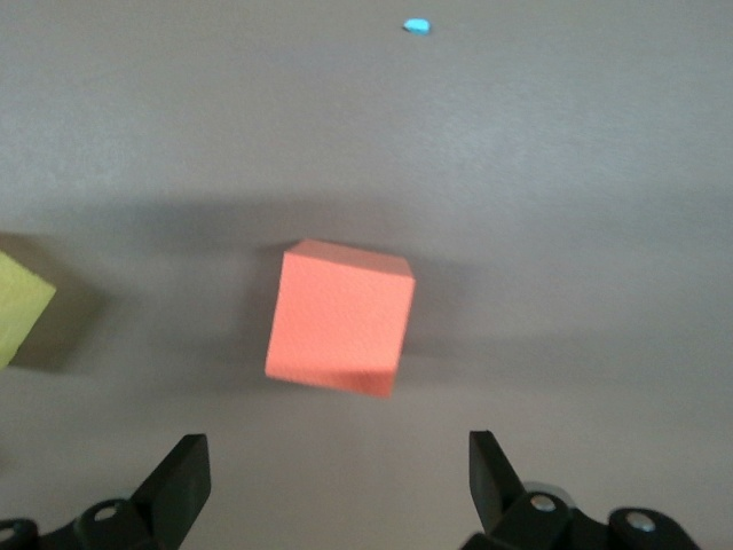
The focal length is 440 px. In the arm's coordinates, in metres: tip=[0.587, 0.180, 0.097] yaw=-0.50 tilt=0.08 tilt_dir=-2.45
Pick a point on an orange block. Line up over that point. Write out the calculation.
Orange block: pixel (345, 298)
Where the gripper would land: (346, 394)
Error right in the picture ≈ 0.000 m
Error up in the picture ≈ 0.043 m
Picture right, in the arm's axes = (cos(yaw), sin(yaw)) = (cos(-0.50), sin(-0.50)) = (0.878, -0.479)
Picture up, in the arm's axes = (-sin(yaw), cos(yaw)) = (0.479, 0.878)
Move = error right · picture right + error up · picture up = 0.000 · (0.878, -0.479) + 0.043 · (0.479, 0.878) = (0.021, 0.038) m
Target = tip + move = (0.587, 0.180) + (0.021, 0.038) = (0.608, 0.218) m
Distance to move = √(0.021² + 0.038²) = 0.043 m
Lined up before the move (within 0.02 m)? 0.043 ≥ 0.02, so no
